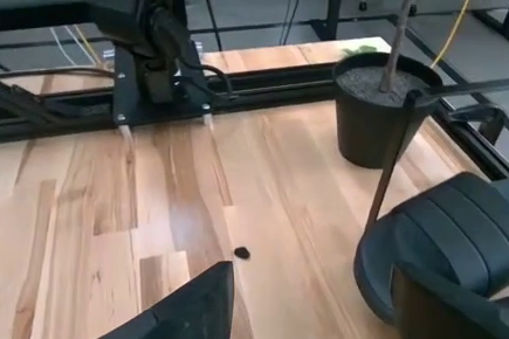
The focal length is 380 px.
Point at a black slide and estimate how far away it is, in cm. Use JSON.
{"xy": [477, 229], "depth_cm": 26.1}
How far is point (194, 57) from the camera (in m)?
0.522
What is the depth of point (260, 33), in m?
2.579
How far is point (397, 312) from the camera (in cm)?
10.0
